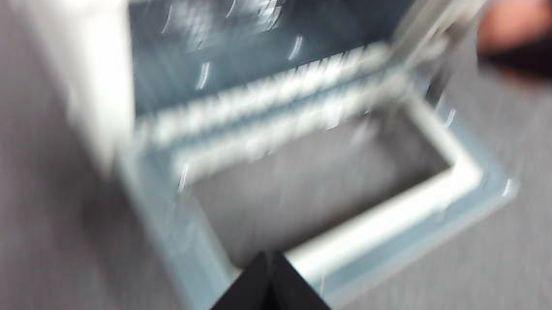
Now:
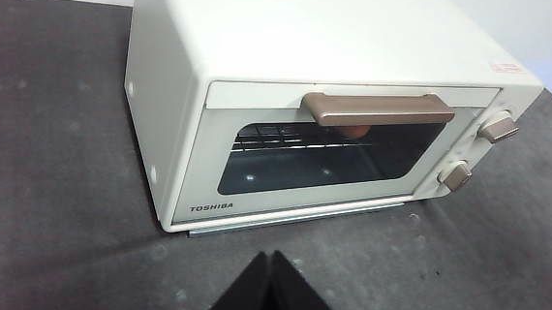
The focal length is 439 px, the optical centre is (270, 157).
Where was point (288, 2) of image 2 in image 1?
out of view
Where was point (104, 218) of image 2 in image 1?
[30, 165]
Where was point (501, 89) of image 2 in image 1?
out of view
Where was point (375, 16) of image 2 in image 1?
out of view
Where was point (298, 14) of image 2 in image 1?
out of view
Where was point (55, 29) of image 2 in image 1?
out of view
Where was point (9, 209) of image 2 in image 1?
out of view
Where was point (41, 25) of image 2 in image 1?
out of view
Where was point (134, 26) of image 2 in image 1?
out of view
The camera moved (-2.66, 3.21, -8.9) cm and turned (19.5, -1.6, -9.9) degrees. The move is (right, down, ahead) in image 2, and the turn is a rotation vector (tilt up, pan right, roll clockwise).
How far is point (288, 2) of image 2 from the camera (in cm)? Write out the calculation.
Match in image 1: out of view, so can't triangulate
Depth by eye ≈ 39.0 cm
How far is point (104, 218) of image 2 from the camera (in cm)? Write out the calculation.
Match in image 1: (30, 165)
Lens distortion: small
With the camera's turn undone = (30, 165) rotated by (-19.5, 1.6, 9.9) degrees = (23, 276)
Shift in x = 23 − 104 = -81 px
Pixels from centre = 23 − 270 = -247 px
Depth = (focal length × move right − pixels from centre × move ahead) ÷ shift = (439 × (-2.66) − (-247) × (-8.9)) ÷ (-81) = (-1167.74 − 2198.3) ÷ (-81) = -3366.04 ÷ (-81) = 41.6 cm
